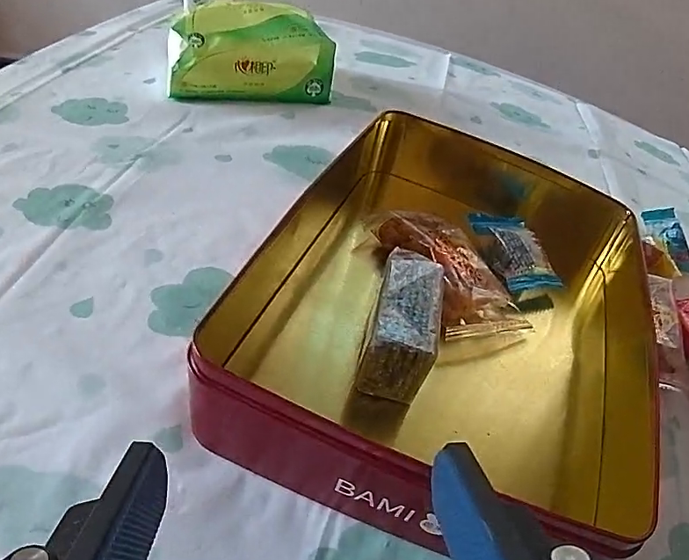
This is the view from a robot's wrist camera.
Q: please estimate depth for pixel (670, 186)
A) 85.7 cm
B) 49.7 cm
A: B)
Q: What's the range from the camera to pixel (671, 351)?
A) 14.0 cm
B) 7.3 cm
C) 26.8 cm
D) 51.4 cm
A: C)
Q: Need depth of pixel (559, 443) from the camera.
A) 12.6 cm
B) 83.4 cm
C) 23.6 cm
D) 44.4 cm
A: C)
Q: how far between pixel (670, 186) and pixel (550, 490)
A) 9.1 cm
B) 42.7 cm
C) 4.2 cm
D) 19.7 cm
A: B)
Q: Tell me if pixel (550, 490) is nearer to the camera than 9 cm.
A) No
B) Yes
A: A)
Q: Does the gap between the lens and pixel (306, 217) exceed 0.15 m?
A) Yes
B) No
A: A)
